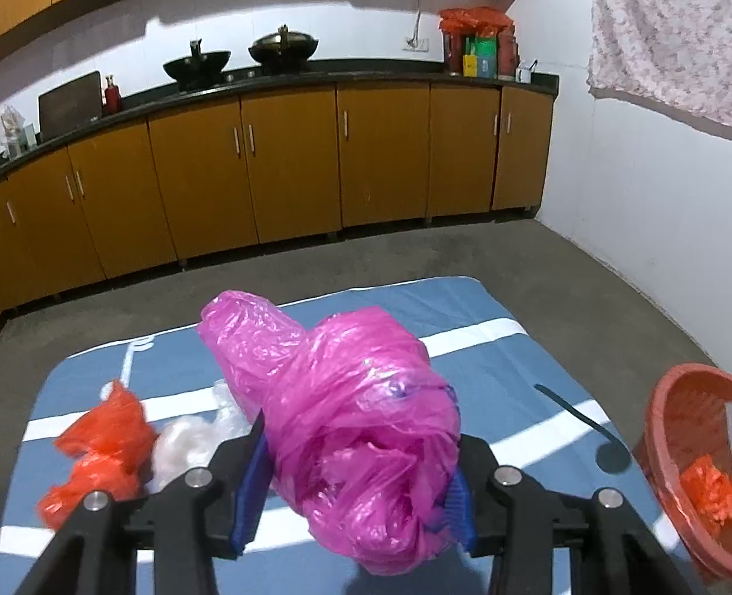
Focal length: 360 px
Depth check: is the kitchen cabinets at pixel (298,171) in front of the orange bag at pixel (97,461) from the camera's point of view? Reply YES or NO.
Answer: NO
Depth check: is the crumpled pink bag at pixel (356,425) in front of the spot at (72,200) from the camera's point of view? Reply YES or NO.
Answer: YES
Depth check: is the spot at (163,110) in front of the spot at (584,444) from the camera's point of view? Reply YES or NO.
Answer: NO
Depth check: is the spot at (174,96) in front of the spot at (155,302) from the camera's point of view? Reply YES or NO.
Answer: YES
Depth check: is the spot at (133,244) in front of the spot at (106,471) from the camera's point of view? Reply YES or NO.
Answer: NO
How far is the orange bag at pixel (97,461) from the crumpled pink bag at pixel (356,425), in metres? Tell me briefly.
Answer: approx 0.230 m
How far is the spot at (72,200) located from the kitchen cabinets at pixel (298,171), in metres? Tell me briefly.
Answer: ~1.020 m
